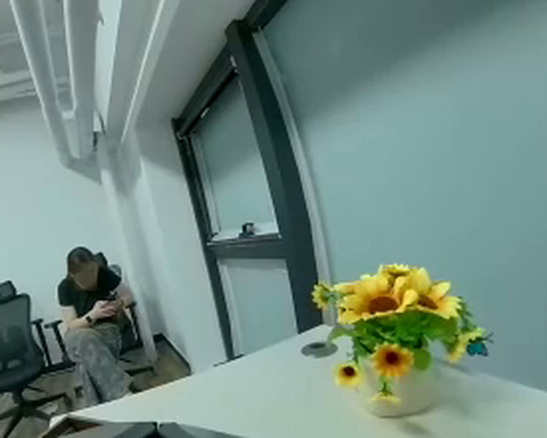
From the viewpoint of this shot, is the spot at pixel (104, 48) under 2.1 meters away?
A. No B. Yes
B
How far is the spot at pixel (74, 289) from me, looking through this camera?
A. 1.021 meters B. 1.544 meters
B
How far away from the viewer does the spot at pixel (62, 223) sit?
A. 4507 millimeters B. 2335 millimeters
B
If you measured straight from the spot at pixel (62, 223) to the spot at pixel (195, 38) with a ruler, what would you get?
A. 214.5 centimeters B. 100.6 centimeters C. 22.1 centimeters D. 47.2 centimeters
A
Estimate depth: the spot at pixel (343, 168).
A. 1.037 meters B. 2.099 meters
A
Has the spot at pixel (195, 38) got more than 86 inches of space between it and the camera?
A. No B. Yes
A
